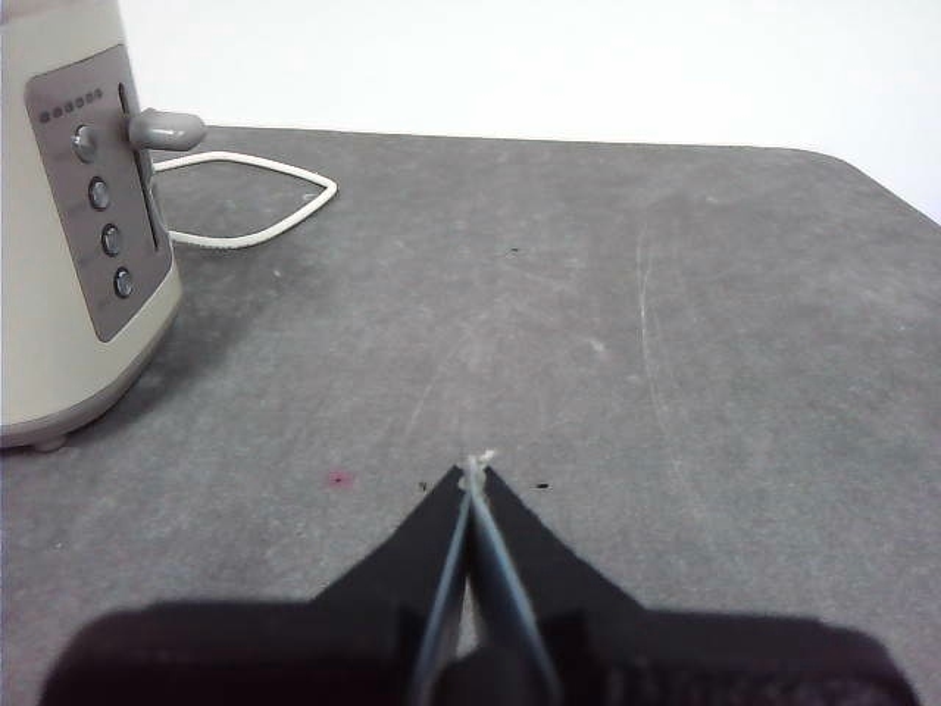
> distance from camera to the button at (122, 278)? Tell me briefly.
Looks like 29.6 centimeters.
> How far is the grey lever at (152, 128) in front of your fingers, counting only the direction they point? Tell me briefly.
19.1 centimeters or so.
> In the image from the wrist camera, what shift lines the gripper up on the grey lever at (152, 128)? Tell me briefly.
Correction is 14.3 centimeters left and 5.8 centimeters up.
> I need to line up with the button at (122, 278). How far sideways? Tell me briefly.
Something like 15.9 centimeters left.
